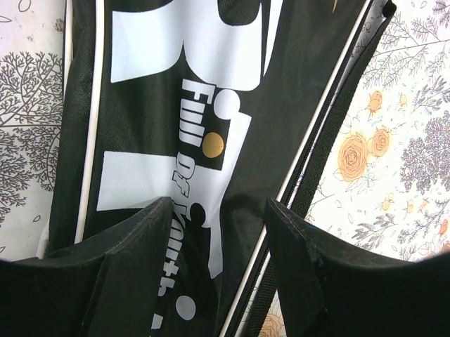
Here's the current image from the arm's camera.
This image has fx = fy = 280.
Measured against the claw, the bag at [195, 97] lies left.
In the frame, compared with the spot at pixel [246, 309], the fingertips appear higher.
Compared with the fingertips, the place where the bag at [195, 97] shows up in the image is higher.
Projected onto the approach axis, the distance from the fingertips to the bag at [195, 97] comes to 0.03 m.
